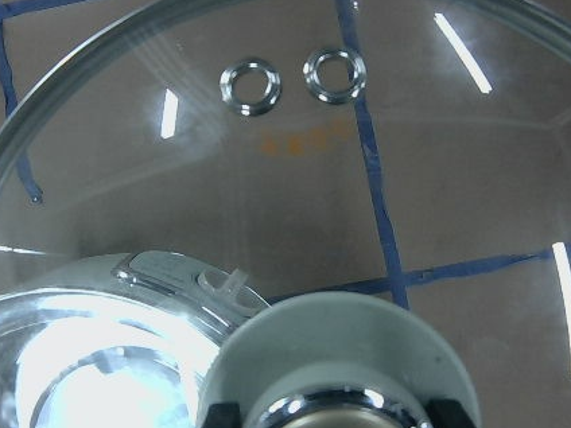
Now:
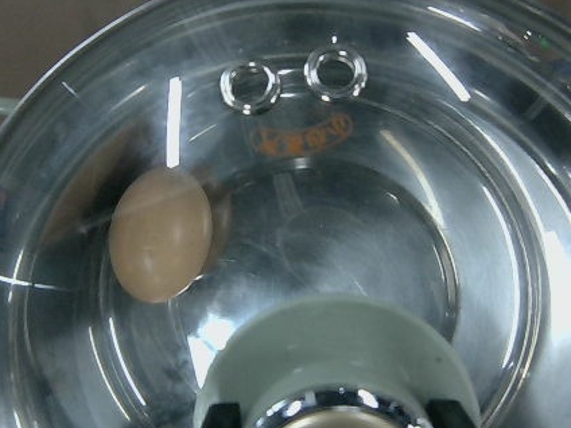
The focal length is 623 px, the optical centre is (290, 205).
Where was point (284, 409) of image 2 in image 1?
moved
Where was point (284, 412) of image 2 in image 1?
moved
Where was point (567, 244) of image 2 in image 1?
out of view
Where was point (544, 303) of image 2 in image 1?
out of view
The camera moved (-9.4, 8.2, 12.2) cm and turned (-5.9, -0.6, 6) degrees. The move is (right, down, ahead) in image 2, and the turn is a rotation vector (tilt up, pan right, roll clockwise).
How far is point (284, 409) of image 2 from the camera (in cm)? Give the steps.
Same point in image 1: it moved, so can't triangulate
Depth by eye: about 13.3 cm
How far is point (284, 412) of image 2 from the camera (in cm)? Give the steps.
Same point in image 1: it moved, so can't triangulate
Depth by eye: about 13.2 cm
